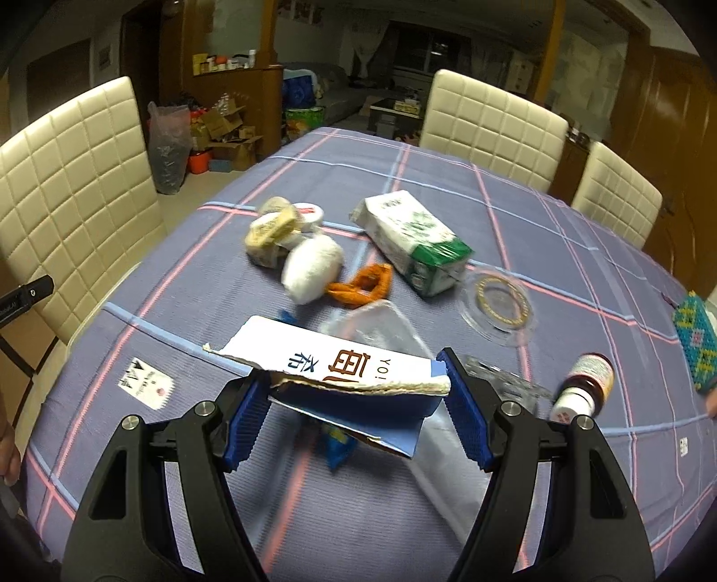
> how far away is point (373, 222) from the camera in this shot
0.24 m
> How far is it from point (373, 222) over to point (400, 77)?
6.23 m
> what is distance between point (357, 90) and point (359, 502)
5.38 m
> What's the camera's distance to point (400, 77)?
4.57 m
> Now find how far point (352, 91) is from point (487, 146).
4.42 m
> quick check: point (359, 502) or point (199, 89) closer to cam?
point (359, 502)
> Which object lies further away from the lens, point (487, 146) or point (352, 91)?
point (352, 91)
